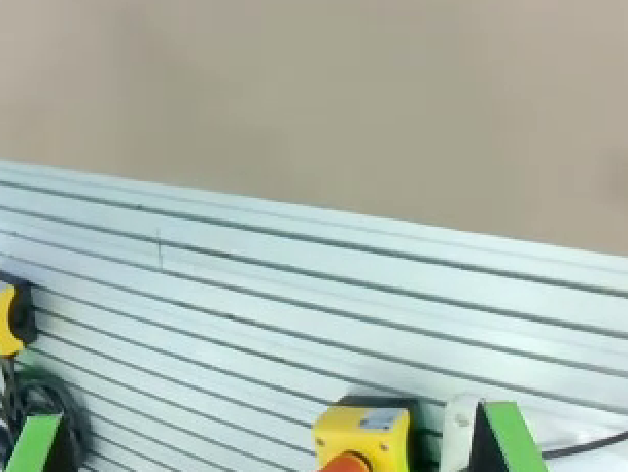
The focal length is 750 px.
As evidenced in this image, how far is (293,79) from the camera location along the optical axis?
39.8 centimetres

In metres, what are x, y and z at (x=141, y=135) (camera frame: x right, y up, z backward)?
(-0.110, 0.065, -0.468)

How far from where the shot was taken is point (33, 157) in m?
0.531

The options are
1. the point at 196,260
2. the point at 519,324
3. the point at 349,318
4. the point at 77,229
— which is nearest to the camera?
the point at 519,324

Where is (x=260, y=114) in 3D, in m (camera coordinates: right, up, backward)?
(-0.030, 0.068, -0.417)

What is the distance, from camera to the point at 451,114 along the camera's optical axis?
35.9 cm

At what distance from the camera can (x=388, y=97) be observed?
374mm

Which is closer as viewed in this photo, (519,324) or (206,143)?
(206,143)

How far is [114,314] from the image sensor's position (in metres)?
0.762

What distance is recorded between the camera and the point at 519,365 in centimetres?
53.7

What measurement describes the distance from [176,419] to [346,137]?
47.6 centimetres

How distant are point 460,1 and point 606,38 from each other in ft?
0.234

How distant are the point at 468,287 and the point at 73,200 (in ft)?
1.364

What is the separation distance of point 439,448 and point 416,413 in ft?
0.115

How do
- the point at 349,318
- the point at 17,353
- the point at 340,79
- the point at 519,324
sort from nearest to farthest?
the point at 340,79 < the point at 519,324 < the point at 349,318 < the point at 17,353

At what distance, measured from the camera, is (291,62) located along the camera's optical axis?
1.298ft

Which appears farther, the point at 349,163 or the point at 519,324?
the point at 519,324

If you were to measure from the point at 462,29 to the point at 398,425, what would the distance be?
0.328 meters

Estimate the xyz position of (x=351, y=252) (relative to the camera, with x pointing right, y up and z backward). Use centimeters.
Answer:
(2.9, -1.3, -58.3)

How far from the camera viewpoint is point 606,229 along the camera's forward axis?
0.338 metres

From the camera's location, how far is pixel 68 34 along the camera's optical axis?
0.472 meters

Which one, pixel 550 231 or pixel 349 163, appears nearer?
pixel 550 231

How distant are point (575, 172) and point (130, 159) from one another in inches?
11.12
